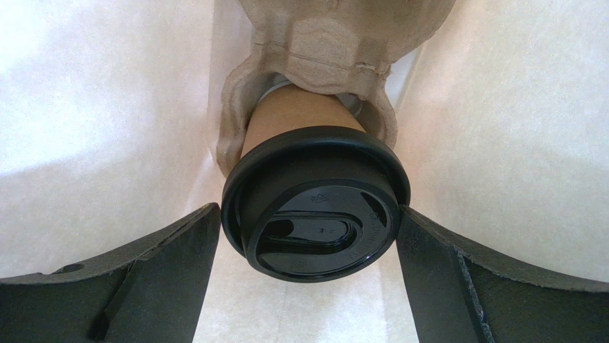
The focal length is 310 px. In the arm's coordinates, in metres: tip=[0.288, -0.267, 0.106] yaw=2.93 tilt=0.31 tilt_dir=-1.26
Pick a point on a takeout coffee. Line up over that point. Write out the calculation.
Takeout coffee: pixel (314, 222)
Where the gripper would land: (307, 213)
Gap right in the picture ≈ 0.005 m
Gap up in the picture ≈ 0.008 m, ignoring height (the point only appears below the landing spot because of the viewpoint)
Picture right, in the arm's axes = (cos(yaw), sin(yaw)) = (cos(2.93), sin(2.93)) = (-0.978, 0.210)
Picture up, in the arm's axes = (-sin(yaw), cos(yaw)) = (-0.210, -0.978)
Move = gap right * picture right + gap up * picture up = 0.005 * (-0.978, 0.210) + 0.008 * (-0.210, -0.978) = (-0.007, -0.007) m
New position = tip + move = (0.288, -0.267) + (-0.007, -0.007) = (0.281, -0.274) m
Distance to move = sqrt((-0.007)^2 + (-0.007)^2) = 0.010 m
Already lined up (within 0.02 m)? 0.010 < 0.02, so yes
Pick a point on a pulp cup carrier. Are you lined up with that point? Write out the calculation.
Pulp cup carrier: pixel (329, 43)
Where the gripper would land: (307, 213)
Gap right in the picture ≈ 0.001 m
Gap up in the picture ≈ 0.065 m
Picture right, in the arm's axes = (cos(yaw), sin(yaw)) = (cos(2.93), sin(2.93)) = (-0.978, 0.210)
Picture up, in the arm's axes = (-sin(yaw), cos(yaw)) = (-0.210, -0.978)
Move = gap right * picture right + gap up * picture up = 0.001 * (-0.978, 0.210) + 0.065 * (-0.210, -0.978) = (-0.015, -0.063) m
New position = tip + move = (0.288, -0.267) + (-0.015, -0.063) = (0.273, -0.330) m
Distance to move = sqrt((-0.015)^2 + (-0.063)^2) = 0.065 m
Lined up (within 0.02 m)? 0.065 >= 0.02, so no
